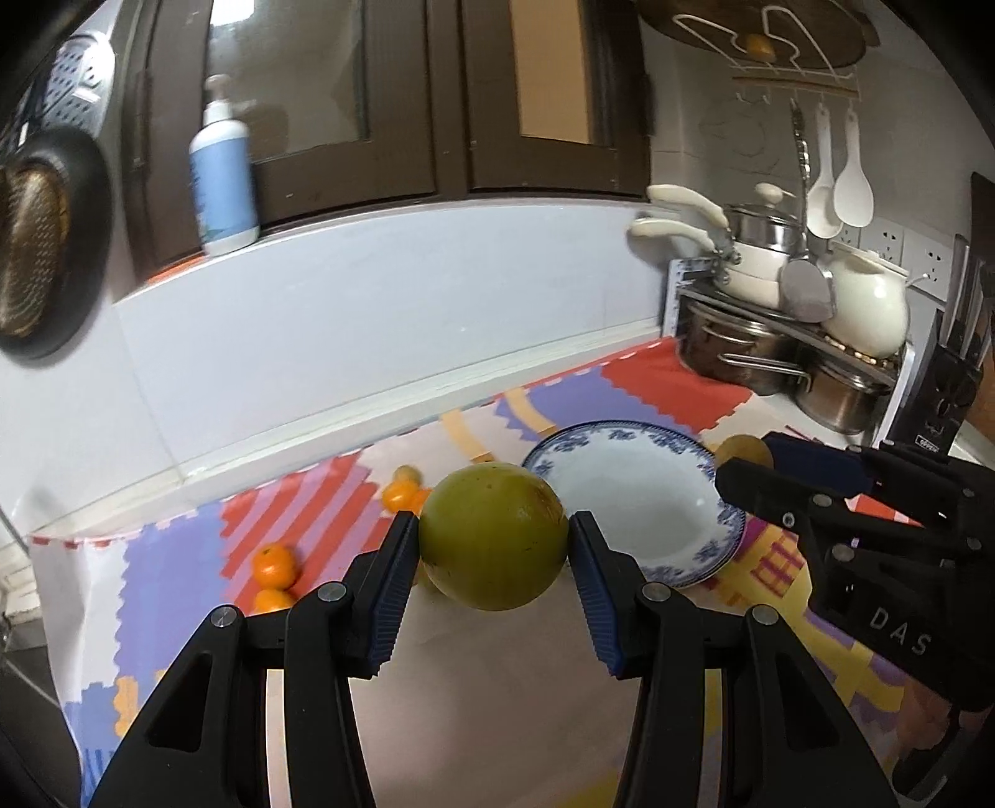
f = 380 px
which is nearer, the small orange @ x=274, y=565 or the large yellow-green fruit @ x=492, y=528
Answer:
The large yellow-green fruit
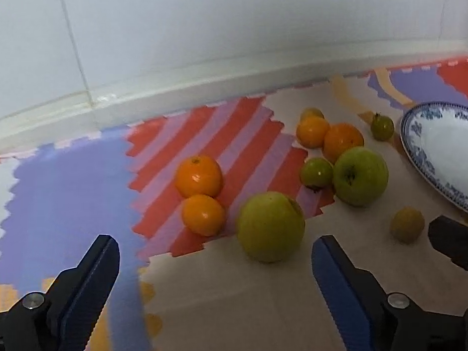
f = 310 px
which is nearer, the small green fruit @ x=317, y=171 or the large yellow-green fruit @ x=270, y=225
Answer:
The large yellow-green fruit
